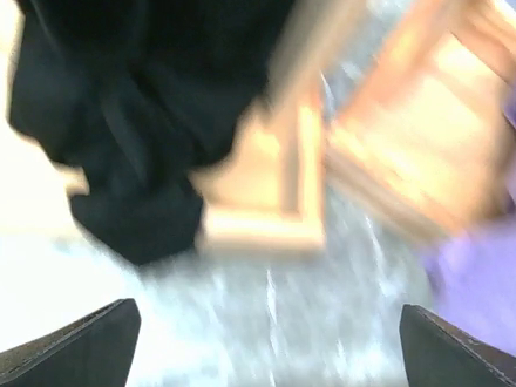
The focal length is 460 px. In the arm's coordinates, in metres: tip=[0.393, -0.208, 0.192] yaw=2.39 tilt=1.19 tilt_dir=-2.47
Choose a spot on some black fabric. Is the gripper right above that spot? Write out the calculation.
Black fabric: at (141, 68)
Spot straight below the gripper: (187, 352)
Error right in the picture ~ -0.050 m
Error up in the picture ~ 0.144 m
Picture right, in the arm's axes = (cos(yaw), sin(yaw)) = (cos(2.39), sin(2.39)) = (-0.731, 0.683)
Picture up, in the arm's axes = (-sin(yaw), cos(yaw)) = (-0.683, -0.731)
Move = error right * picture right + error up * picture up = -0.050 * (-0.731, 0.683) + 0.144 * (-0.683, -0.731) = (-0.062, -0.139) m
New position = tip + move = (0.393, -0.208) + (-0.062, -0.139) = (0.331, -0.347) m
Length of the move = sqrt((-0.062)**2 + (-0.139)**2) = 0.152 m
Lined up (within 0.02 m)? 0.152 >= 0.02, so no
